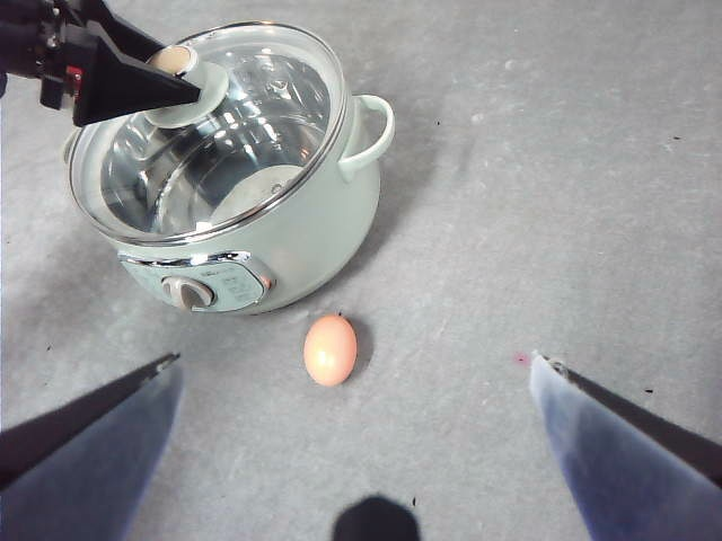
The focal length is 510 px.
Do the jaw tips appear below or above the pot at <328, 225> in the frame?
below
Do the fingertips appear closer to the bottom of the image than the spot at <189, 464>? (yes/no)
no
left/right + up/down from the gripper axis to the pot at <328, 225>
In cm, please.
left by 3.2 centimeters / down by 4.1 centimeters
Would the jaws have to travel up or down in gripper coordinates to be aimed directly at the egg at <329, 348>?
down
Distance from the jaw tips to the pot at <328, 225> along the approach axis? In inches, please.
10.7 inches
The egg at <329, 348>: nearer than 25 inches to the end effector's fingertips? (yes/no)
yes
